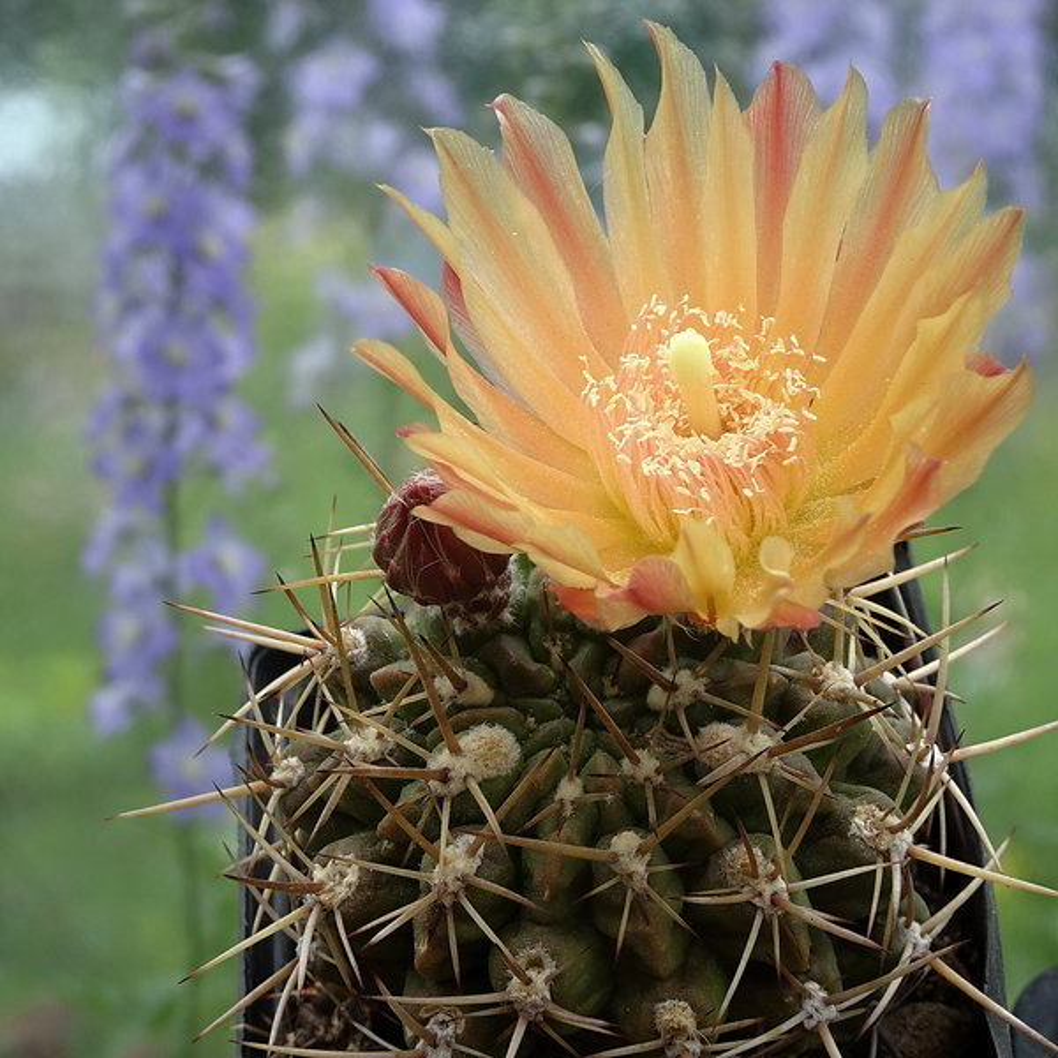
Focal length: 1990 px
Prompt: Does the flower center at (706, 424) surpass 0.01 m in width?
Response: Yes.

Prompt: What width must the gripper clear to close on the yellow petal at (679, 164)? (Unit: m) Leave out the unit.
Response: 0.005

